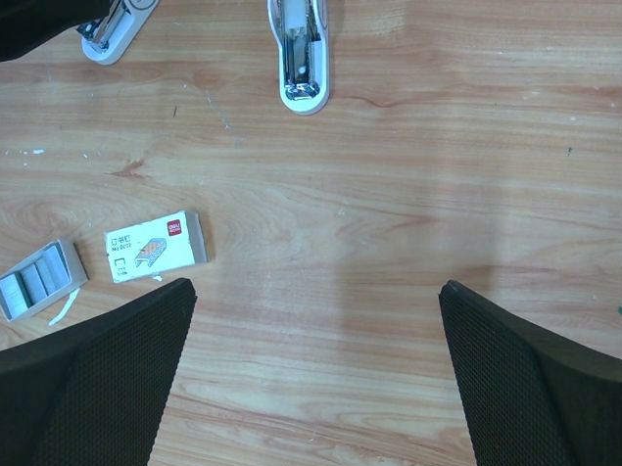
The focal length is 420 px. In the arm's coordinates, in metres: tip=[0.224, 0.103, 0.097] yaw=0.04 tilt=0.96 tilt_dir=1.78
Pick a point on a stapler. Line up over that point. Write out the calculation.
Stapler: pixel (309, 61)
Going straight down, the gripper lands at: (357, 279)
Gap right in the image ≈ -0.023 m
Gap up in the image ≈ 0.118 m
Image right, in the arm's axes = (cos(yaw), sin(yaw)) = (cos(0.04), sin(0.04)) = (0.999, 0.040)
Image up, in the arm's axes = (-sin(yaw), cos(yaw)) = (-0.040, 0.999)
Move = gap right × image right + gap up × image up = -0.023 × (0.999, 0.040) + 0.118 × (-0.040, 0.999) = (-0.028, 0.117) m
Target = tip + move = (0.224, 0.103) + (-0.028, 0.117) = (0.196, 0.220) m
Distance to move = √((-0.028)² + 0.117²) = 0.120 m
Lined up already (within 0.02 m)? 0.120 ≥ 0.02, so no
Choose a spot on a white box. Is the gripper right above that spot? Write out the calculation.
White box: pixel (158, 245)
Going straight down, the gripper lands at: (357, 279)
Gap right in the image ≈ -0.112 m
Gap up in the image ≈ 0.020 m
Image right, in the arm's axes = (cos(yaw), sin(yaw)) = (cos(0.04), sin(0.04)) = (0.999, 0.040)
Image up, in the arm's axes = (-sin(yaw), cos(yaw)) = (-0.040, 0.999)
Move = gap right × image right + gap up × image up = -0.112 × (0.999, 0.040) + 0.020 × (-0.040, 0.999) = (-0.113, 0.015) m
Target = tip + move = (0.224, 0.103) + (-0.113, 0.015) = (0.111, 0.118) m
Distance to move = √((-0.113)² + 0.015²) = 0.114 m
Lined up (within 0.02 m)? 0.114 ≥ 0.02, so no
